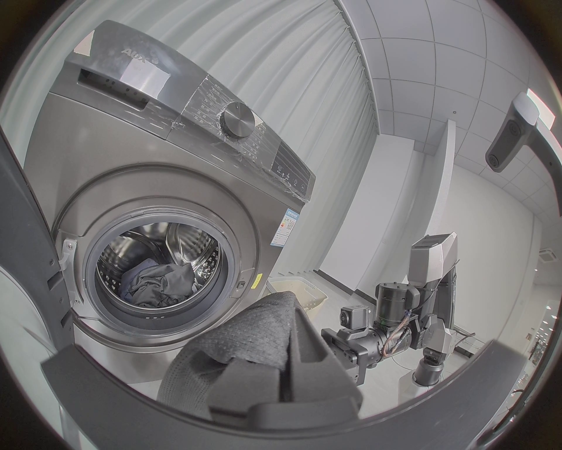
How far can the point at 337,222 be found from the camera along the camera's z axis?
7.441 feet

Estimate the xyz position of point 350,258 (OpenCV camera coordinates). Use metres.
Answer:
(1.120, 0.555, 2.295)

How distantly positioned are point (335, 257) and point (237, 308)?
7.412ft

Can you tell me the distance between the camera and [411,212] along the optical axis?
200.6 centimetres

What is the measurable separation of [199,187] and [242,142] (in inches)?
4.22

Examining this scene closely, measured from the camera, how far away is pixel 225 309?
39.4 cm

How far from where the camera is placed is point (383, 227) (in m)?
2.12

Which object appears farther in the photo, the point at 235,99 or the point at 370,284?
the point at 370,284

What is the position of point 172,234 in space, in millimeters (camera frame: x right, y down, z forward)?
(-387, 38, 474)

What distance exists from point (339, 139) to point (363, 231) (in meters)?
1.49

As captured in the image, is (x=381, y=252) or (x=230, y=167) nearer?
(x=230, y=167)

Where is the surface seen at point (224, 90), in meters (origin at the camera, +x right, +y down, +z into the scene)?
(-0.091, -0.215, 0.185)

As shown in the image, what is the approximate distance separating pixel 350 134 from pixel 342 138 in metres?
0.22

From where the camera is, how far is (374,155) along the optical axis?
2.34 m

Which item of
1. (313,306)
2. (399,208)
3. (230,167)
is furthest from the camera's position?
(399,208)

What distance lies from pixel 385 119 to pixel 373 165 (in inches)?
33.63

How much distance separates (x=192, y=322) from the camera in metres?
0.32

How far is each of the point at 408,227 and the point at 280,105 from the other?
98.40 inches

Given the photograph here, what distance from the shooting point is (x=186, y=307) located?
0.36 m

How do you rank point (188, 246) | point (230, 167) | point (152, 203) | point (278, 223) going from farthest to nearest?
1. point (188, 246)
2. point (278, 223)
3. point (230, 167)
4. point (152, 203)

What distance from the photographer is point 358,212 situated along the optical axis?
7.692ft

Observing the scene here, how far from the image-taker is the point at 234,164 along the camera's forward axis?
0.25 meters
